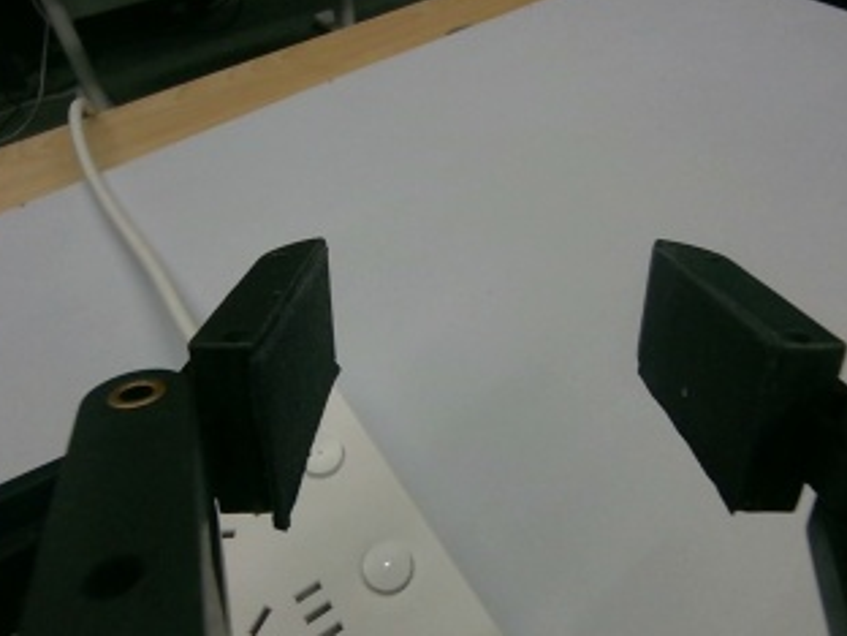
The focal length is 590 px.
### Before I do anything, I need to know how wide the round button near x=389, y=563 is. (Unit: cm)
That'd be about 1.4 cm.

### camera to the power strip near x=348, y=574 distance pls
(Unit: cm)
The power strip near x=348, y=574 sits about 16.8 cm away.

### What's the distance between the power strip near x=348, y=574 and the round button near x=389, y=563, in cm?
Just about 1.2 cm.

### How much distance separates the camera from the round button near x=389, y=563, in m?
0.168 m.

